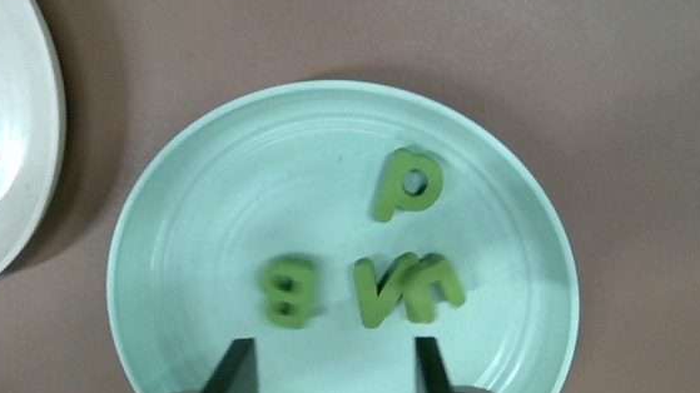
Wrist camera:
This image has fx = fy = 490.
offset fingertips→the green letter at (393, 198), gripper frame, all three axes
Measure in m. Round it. right 0.02 metres; up 0.05 metres; forward 0.05 metres
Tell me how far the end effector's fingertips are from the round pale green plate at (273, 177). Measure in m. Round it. 0.09 metres
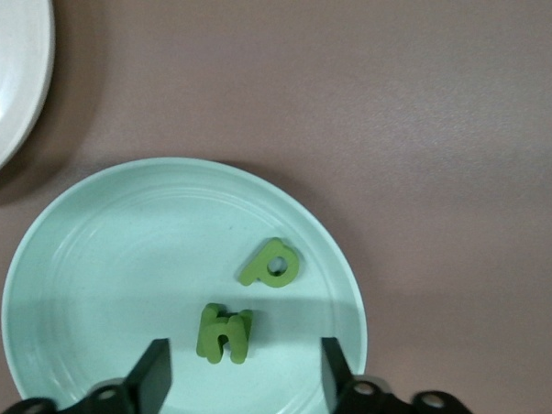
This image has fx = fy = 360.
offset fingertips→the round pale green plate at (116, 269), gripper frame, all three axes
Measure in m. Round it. left 0.08 metres; up 0.03 metres; forward 0.05 metres
